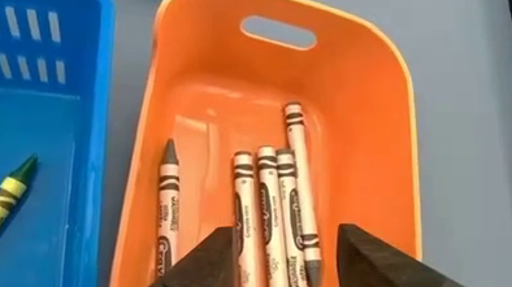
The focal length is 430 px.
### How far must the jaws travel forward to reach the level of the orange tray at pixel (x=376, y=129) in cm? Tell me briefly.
Approximately 8.2 centimetres.

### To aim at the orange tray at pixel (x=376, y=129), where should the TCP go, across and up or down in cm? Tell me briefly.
About 4.5 centimetres right and 1.3 centimetres up.

